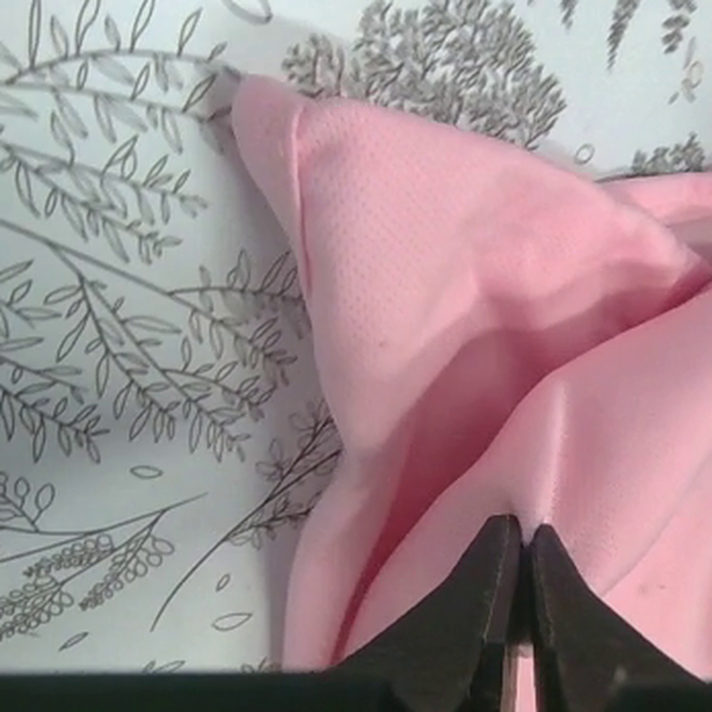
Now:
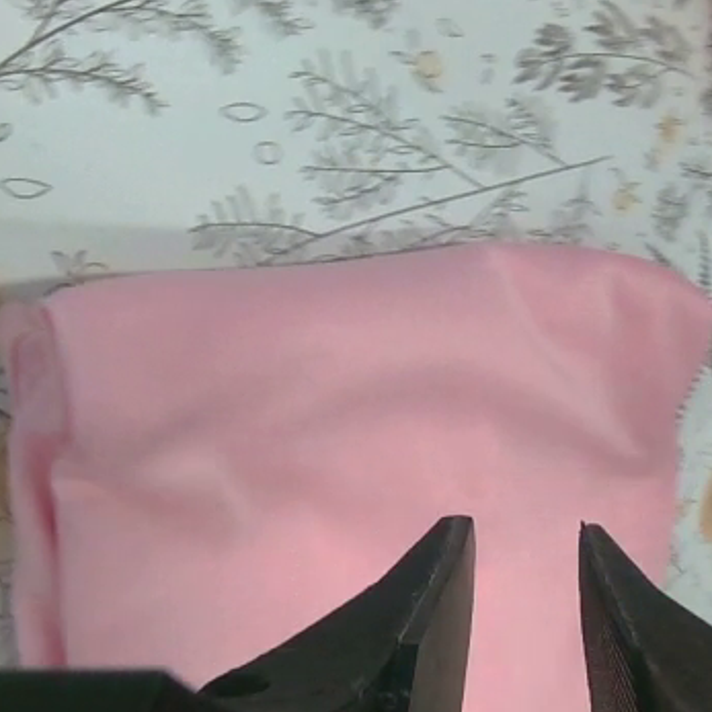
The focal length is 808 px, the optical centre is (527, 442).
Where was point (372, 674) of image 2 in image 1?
on the gripper
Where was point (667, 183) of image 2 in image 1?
out of view
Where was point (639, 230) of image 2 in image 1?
out of view
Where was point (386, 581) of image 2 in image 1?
on the gripper
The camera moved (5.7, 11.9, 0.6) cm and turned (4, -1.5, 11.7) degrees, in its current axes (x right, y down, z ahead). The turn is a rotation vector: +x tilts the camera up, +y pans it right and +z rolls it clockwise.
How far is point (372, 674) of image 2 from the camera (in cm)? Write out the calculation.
In image 1: it moves with the camera, so can't triangulate
Depth by eye ≈ 7.7 cm
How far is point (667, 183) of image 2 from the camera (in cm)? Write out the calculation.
In image 1: out of view, so can't triangulate
Depth by eye ≈ 34.3 cm
